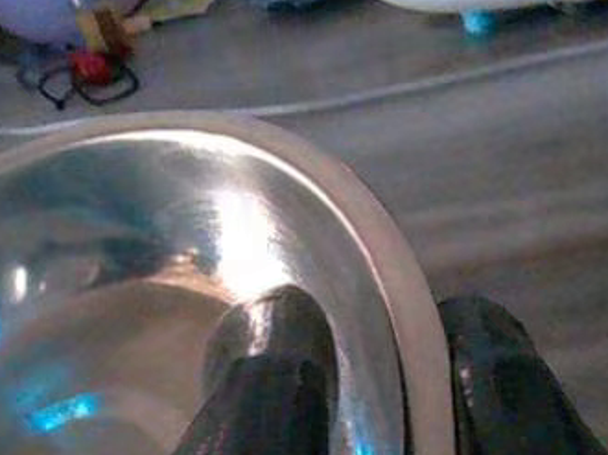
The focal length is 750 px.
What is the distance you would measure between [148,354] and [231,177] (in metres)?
0.044

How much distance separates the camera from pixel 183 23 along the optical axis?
20.85 inches

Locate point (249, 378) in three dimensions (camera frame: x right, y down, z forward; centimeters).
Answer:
(-0.5, 1.5, 7.4)

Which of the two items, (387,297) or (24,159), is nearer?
(387,297)

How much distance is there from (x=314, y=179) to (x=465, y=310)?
0.127 ft

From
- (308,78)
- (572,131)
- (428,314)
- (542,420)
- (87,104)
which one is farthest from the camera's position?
(87,104)

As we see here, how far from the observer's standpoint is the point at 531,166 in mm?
248

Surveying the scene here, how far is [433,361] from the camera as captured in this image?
8.4cm

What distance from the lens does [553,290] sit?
0.630 ft

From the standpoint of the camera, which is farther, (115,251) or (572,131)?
(572,131)

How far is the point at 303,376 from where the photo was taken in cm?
7.4

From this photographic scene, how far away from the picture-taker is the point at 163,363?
152mm

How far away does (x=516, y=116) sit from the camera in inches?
11.04

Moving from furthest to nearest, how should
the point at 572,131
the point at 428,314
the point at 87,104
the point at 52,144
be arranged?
1. the point at 87,104
2. the point at 572,131
3. the point at 52,144
4. the point at 428,314

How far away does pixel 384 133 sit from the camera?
0.987 ft

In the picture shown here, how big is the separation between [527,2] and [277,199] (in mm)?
251

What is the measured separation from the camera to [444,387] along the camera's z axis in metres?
0.081

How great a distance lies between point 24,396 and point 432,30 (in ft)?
0.956

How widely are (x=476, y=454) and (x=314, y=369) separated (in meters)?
0.018

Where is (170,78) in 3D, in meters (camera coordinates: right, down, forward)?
(-0.077, -0.086, 0.440)

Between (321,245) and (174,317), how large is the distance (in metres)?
0.049

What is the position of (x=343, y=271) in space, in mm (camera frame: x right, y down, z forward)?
(6, 7, 113)

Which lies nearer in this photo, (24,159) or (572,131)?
(24,159)
